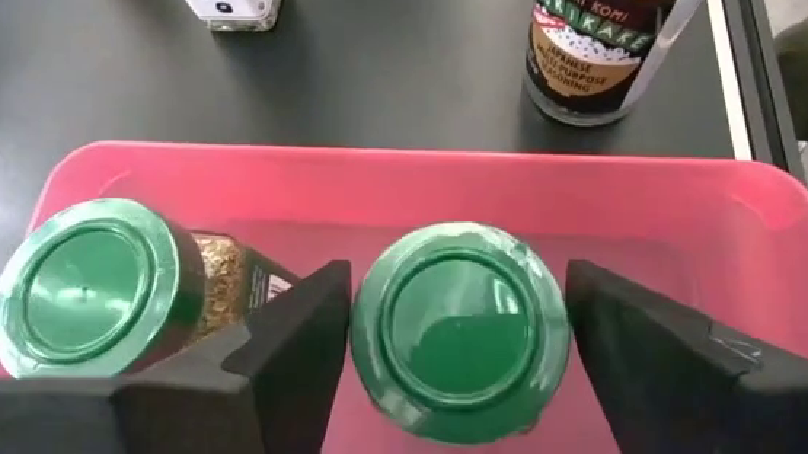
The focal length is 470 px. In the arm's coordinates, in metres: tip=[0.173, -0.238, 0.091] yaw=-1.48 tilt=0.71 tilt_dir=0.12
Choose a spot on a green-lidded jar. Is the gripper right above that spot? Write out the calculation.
Green-lidded jar: pixel (460, 326)
Spot straight below the gripper: (461, 278)
Gap right in the image ≈ -0.001 m
Gap up in the image ≈ -0.013 m
Image right, in the arm's axes = (cos(yaw), sin(yaw)) = (cos(-1.48), sin(-1.48)) = (0.091, -0.996)
Image up, in the arm's axes = (-sin(yaw), cos(yaw)) = (0.996, 0.091)
Move = gap right * image right + gap up * image up = -0.001 * (0.091, -0.996) + (-0.013) * (0.996, 0.091) = (-0.013, 0.000) m
New position = tip + move = (0.173, -0.238) + (-0.013, 0.000) = (0.160, -0.238) m
Distance to move = sqrt((-0.013)^2 + 0.000^2) = 0.013 m
Lined up (within 0.02 m)? 0.013 < 0.02, so yes
